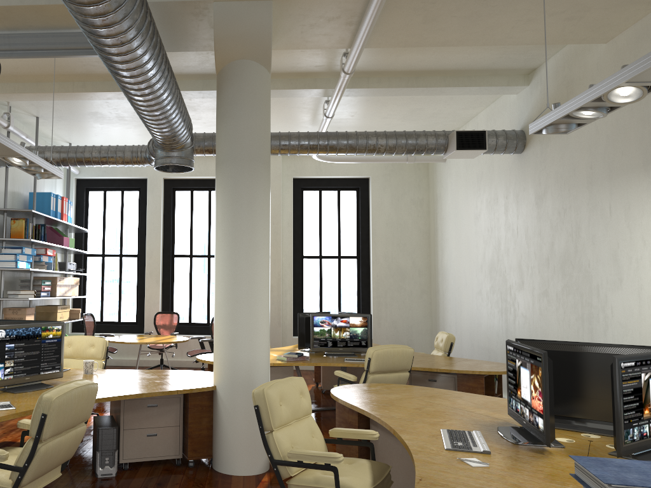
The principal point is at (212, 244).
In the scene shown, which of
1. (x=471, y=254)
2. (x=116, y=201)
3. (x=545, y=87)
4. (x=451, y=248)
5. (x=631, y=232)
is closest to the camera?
(x=631, y=232)

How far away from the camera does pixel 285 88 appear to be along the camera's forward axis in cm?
756

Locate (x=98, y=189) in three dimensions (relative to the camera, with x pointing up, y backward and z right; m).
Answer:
(1.19, -12.32, -2.51)

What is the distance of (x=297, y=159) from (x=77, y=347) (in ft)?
22.0

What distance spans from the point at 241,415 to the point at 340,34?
378cm

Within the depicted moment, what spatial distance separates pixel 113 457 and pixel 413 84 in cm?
588

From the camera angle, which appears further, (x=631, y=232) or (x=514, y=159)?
(x=514, y=159)

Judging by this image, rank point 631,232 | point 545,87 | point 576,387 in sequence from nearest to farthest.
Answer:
point 576,387
point 631,232
point 545,87

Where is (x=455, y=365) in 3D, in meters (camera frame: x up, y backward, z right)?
(-1.44, -6.71, 2.89)

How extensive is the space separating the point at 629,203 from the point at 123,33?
4919 mm

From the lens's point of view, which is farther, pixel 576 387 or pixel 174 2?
pixel 174 2

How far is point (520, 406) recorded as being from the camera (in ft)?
11.4

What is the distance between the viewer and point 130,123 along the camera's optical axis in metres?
9.73

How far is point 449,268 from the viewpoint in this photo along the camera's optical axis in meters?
10.3

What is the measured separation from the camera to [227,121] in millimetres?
5183

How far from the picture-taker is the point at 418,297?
11345 millimetres

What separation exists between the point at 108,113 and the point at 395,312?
6.77 m

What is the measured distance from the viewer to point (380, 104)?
858 centimetres

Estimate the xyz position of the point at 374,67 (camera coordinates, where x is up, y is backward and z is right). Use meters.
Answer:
(2.24, -7.16, 2.05)

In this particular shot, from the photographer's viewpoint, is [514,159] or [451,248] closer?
[514,159]

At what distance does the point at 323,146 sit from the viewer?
299 inches

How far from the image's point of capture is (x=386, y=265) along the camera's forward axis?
11.4 m

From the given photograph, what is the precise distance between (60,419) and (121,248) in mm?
9011
